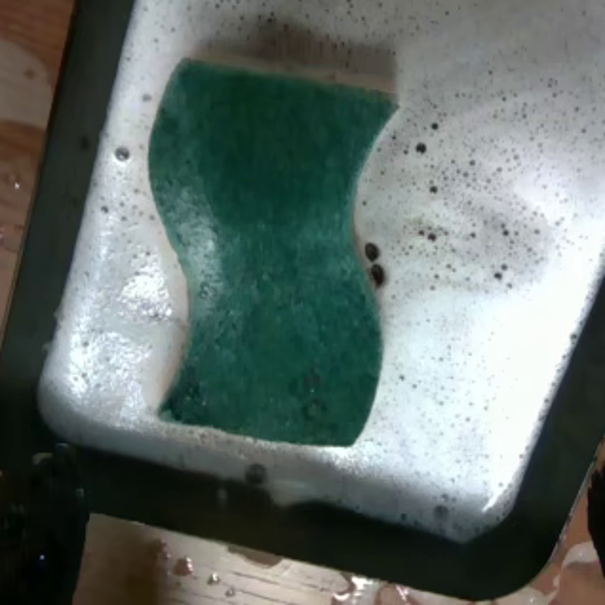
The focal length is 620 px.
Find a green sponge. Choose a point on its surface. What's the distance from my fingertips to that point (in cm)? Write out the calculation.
Where the fingertips would meet: pixel (332, 482), depth ≈ 9.5 cm
Green sponge: pixel (261, 141), depth ≈ 18.1 cm
Forward = object depth − fingertip depth = 18.1 − 9.5 = 8.6 cm
Right of the fingertips ≈ -2.2 cm
Down from the fingertips ≈ -6.9 cm
Total distance = √(forward² + right² + down²) = √(8.6² + (-2.2)² + (-6.9)²) = 11.2 cm
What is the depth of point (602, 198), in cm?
21.3
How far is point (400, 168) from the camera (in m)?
0.207
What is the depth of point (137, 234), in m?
0.204
